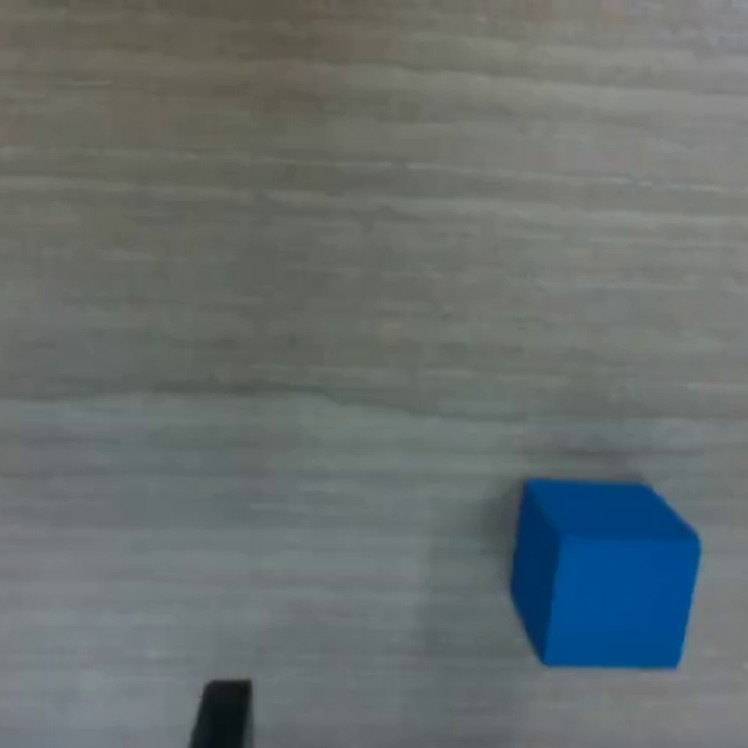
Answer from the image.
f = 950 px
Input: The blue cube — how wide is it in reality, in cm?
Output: About 3.5 cm.
